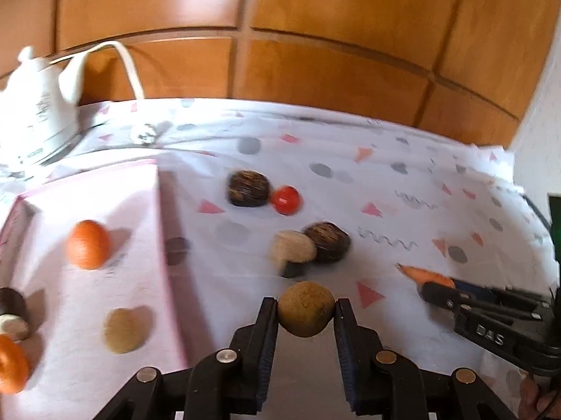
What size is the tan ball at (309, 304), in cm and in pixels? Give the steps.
Actual size ≈ 2.6 cm
Edge pixels: (285, 329), (326, 288)
Size in the image = √((326 − 285)² + (329 − 288)²) = 58 px
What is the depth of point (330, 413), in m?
0.14
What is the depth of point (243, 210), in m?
0.25
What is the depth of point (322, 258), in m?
0.22
